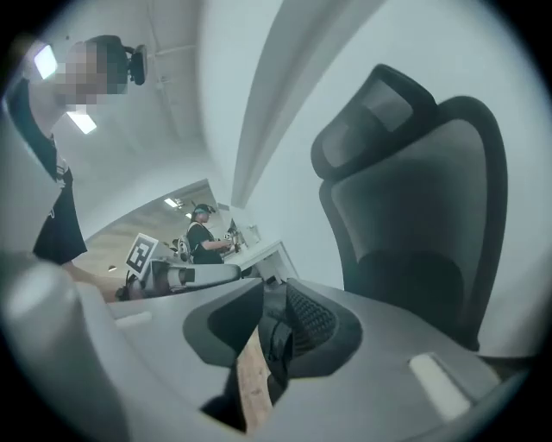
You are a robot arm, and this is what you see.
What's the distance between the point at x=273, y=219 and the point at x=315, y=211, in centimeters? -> 60 centimeters.
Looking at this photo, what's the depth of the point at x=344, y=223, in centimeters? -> 44 centimeters.
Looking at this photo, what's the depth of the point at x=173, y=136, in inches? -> 81 inches.
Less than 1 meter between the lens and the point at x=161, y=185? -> No.
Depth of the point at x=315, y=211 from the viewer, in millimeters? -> 674 millimeters.
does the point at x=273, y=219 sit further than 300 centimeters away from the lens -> No.
